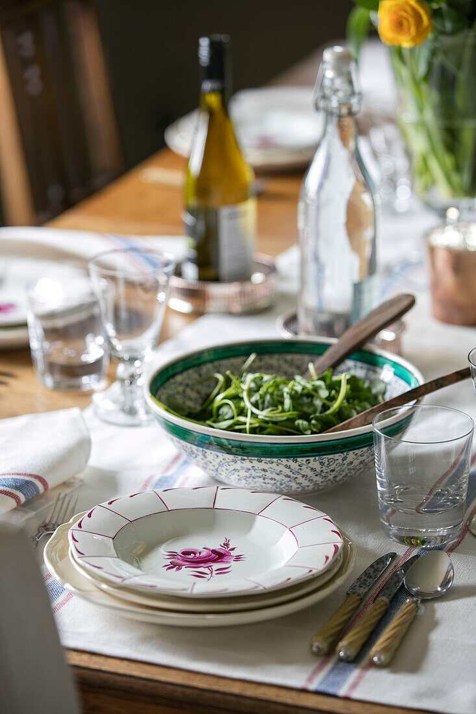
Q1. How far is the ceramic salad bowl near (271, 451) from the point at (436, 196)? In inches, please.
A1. They're about 29.7in apart.

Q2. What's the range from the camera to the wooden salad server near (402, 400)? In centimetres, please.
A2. Looks like 116.0cm.

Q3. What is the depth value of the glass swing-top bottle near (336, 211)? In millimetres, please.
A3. Maybe 1458mm.

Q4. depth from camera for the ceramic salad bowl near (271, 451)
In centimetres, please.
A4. It's roughly 111.6cm from the lens.

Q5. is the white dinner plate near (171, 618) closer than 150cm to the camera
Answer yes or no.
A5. Yes.

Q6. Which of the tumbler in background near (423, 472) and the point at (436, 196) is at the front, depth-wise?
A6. I'd say the tumbler in background near (423, 472).

